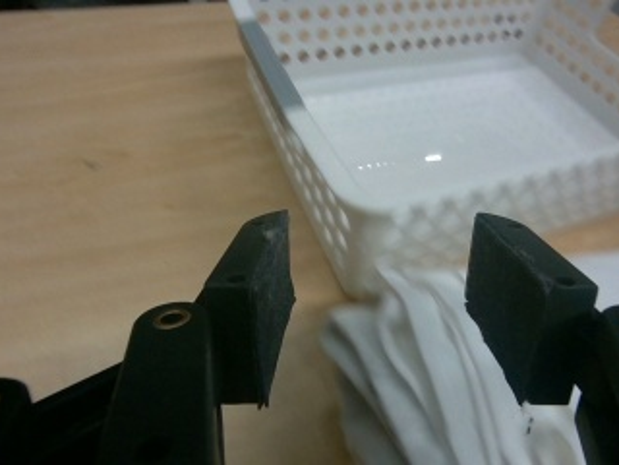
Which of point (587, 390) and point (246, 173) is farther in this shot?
point (246, 173)

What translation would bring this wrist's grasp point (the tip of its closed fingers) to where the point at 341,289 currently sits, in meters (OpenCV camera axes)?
(-0.001, 0.024, 0.119)

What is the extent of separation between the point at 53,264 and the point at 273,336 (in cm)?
18.4

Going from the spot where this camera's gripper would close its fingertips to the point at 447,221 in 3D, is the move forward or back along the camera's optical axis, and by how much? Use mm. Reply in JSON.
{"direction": "forward", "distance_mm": 97}

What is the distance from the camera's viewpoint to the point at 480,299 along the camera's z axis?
0.301ft

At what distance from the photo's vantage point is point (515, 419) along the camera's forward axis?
0.18 m

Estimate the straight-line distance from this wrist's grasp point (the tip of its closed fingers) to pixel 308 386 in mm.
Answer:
111

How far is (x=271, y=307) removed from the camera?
85 mm

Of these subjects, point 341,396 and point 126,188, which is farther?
point 126,188

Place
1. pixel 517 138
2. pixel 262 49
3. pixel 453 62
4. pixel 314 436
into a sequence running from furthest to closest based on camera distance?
pixel 453 62, pixel 517 138, pixel 262 49, pixel 314 436

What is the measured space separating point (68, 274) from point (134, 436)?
7.74 inches

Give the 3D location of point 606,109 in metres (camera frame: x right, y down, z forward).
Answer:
(0.244, -0.101, 0.325)

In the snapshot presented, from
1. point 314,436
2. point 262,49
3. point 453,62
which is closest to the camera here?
point 314,436

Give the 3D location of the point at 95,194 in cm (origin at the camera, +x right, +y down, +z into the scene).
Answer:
(-12.3, -2.2, 25.3)

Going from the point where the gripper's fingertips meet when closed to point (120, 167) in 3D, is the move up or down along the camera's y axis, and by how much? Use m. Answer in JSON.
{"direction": "up", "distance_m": 0.047}

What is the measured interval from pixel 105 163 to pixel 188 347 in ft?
0.78

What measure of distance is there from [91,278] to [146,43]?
8.78 inches

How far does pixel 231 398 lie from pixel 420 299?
0.499 ft

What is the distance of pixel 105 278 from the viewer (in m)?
0.22

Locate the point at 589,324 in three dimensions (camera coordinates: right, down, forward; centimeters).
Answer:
(4.7, 1.6, 6.7)

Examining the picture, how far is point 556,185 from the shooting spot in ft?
0.70

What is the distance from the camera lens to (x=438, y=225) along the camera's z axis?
0.686 ft

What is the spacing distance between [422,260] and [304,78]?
184mm

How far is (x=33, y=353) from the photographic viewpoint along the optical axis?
197 mm

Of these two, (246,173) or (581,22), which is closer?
(246,173)

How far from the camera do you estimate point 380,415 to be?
7.24 inches

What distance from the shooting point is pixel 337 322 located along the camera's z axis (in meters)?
0.21
